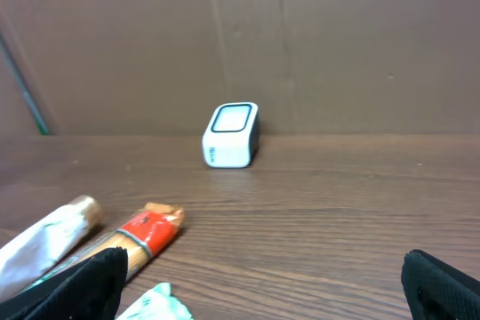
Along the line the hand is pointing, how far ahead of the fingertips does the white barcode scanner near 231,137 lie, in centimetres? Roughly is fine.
42cm
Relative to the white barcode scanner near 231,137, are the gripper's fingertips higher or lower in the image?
lower
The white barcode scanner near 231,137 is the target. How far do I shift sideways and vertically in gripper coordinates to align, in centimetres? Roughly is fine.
6cm to the left, 11cm down
